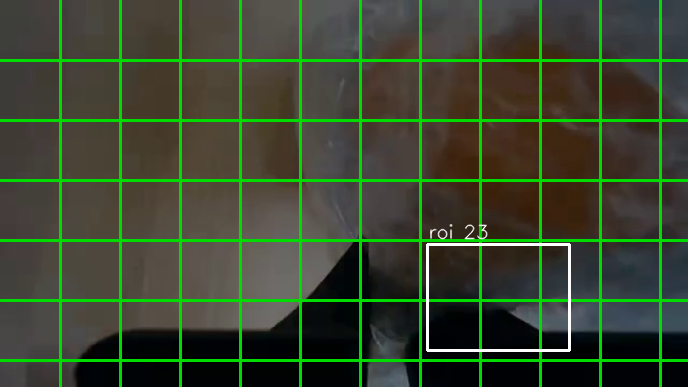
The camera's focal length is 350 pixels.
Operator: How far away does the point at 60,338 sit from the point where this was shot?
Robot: 6.3 inches.
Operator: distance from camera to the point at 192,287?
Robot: 6.5 inches.
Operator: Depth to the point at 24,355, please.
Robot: 6.3 inches.
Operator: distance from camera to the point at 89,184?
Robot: 5.7 inches.
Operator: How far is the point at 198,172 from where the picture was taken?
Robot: 6.0 inches.
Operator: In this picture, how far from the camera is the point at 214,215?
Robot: 6.2 inches.
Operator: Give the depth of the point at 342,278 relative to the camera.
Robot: 3.1 inches.
